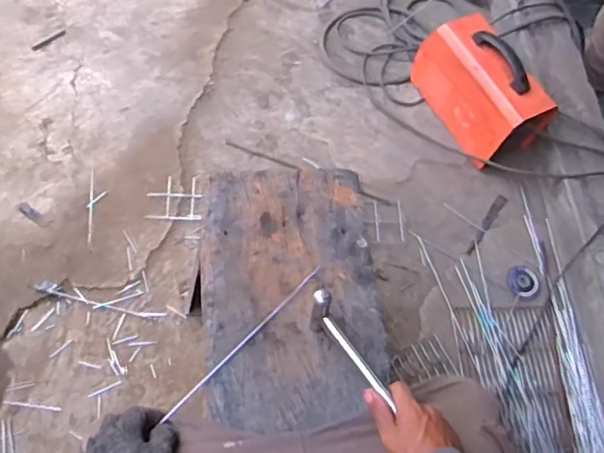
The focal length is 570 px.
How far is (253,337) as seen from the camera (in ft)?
2.528

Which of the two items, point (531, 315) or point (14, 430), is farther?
point (531, 315)

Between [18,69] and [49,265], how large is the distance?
57.3cm

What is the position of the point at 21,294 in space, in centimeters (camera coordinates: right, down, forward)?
(-59.2, 14.4, 118.5)

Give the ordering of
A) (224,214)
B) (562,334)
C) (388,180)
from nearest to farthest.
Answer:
(224,214) → (562,334) → (388,180)

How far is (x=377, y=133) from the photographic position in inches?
57.29

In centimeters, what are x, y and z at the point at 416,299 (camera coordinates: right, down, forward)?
(25.2, 16.0, 125.2)

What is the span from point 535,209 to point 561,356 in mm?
354

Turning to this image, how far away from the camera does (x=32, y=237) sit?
125.2 cm

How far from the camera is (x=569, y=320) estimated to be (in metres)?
1.255

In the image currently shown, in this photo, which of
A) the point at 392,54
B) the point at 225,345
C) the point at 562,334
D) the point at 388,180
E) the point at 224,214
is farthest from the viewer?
the point at 392,54

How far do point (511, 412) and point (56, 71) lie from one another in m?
1.355

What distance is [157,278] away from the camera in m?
1.222

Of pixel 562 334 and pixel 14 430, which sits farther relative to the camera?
pixel 562 334

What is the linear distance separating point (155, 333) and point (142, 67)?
0.724m

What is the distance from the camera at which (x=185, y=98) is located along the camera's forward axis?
1.519m

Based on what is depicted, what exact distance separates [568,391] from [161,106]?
1165 millimetres

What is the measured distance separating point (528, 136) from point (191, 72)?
91.0 centimetres

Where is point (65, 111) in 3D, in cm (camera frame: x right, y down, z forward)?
(-59.3, -28.8, 140.7)

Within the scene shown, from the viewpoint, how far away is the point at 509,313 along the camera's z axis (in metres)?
1.250

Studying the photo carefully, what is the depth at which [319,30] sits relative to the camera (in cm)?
159.3

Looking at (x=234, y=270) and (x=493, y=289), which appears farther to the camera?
(x=493, y=289)

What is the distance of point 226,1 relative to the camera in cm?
160.7
